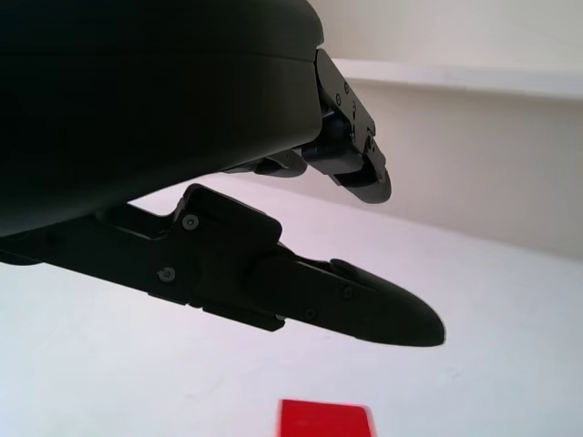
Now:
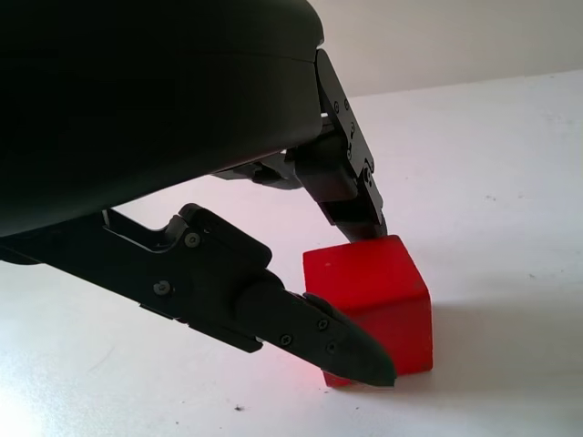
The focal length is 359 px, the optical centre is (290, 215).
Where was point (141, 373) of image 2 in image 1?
out of view
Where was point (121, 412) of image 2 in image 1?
out of view
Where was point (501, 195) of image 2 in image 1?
[441, 354]
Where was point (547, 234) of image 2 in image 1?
[472, 406]
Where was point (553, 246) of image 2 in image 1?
[475, 420]
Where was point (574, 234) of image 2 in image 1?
[493, 413]
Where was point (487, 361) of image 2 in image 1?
out of view
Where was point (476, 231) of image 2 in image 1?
[415, 386]
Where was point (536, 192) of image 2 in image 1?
[470, 360]
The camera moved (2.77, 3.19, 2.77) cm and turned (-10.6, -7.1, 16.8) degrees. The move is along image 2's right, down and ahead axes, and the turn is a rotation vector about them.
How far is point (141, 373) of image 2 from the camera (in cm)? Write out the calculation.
Match in image 1: out of view, so can't triangulate
Depth by eye ≈ 20.0 cm
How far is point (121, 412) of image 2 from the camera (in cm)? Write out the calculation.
Match in image 1: out of view, so can't triangulate
Depth by eye ≈ 18.2 cm
